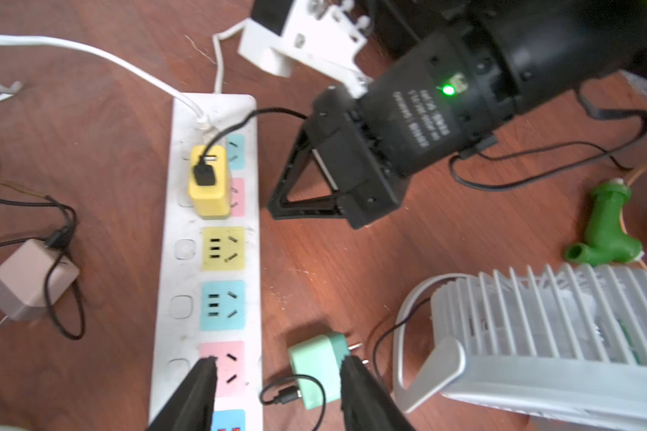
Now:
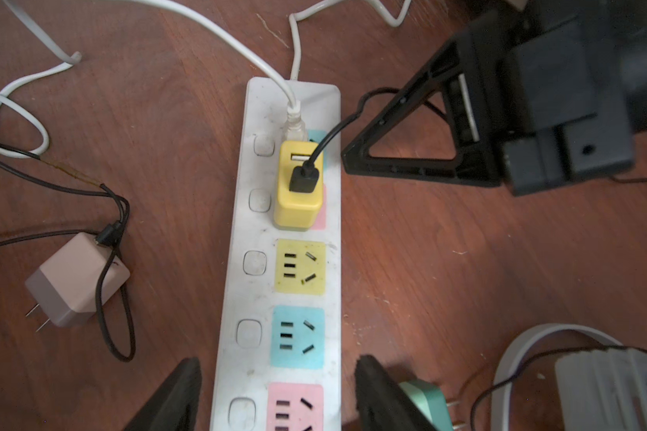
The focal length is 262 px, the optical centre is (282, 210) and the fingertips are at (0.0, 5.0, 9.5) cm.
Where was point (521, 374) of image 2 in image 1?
[412, 316]
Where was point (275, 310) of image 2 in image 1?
[203, 286]
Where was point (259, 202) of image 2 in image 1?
[186, 199]
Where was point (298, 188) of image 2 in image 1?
[203, 182]
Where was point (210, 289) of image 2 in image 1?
[152, 277]
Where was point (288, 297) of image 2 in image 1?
[214, 274]
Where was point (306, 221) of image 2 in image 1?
[219, 209]
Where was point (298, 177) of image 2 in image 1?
[198, 173]
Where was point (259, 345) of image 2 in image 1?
[190, 315]
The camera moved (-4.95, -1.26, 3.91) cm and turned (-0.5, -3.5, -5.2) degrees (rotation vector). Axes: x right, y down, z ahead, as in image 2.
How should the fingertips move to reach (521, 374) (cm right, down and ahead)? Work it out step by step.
Same point in image 1: (412, 316)
Lens distortion: small
Corrected for the turn = (412, 316) rotated by (0.5, 3.5, 5.2) degrees = (422, 329)
Parallax in x = 422 − 521 = -99 px
Pixels from centre = 422 − 282 = 140 px
Depth = (focal length × move right − pixels from centre × move ahead) ÷ parallax = (262 × (-4.95) − 140 × 3.91) ÷ (-99) = (-1296.9 − 547.4) ÷ (-99) = -1844.3 ÷ (-99) = 18.6 cm
Right of the camera ≈ 17.0 cm
Down from the camera ≈ 10.9 cm
Offset = (right, down, depth) − fingertips = (17.0, 10.9, 18.6) − (0.0, 5.0, 9.5) = (17.0, 5.9, 9.1) cm
Would closing now pinch that exact spot? no
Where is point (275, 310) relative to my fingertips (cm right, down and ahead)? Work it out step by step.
Same point in image 1: (203, 286)
Lens distortion: small
Corrected for the turn = (203, 286) rotated by (0.5, 3.5, 5.2) degrees = (214, 276)
Parallax in x = 214 − 275 = -61 px
Pixels from centre = 214 − 282 = -68 px
Depth = (focal length × move right − pixels from centre × move ahead) ÷ parallax = (262 × (-4.95) − (-68) × 3.91) ÷ (-61) = (-1296.9 − (-265.88)) ÷ (-61) = -1031.02 ÷ (-61) = 16.9 cm
Right of the camera ≈ -0.5 cm
Down from the camera ≈ 6.1 cm
Offset = (right, down, depth) − fingertips = (-0.5, 6.1, 16.9) − (0.0, 5.0, 9.5) = (-0.5, 1.1, 7.4) cm
Would closing now pinch that exact spot? no
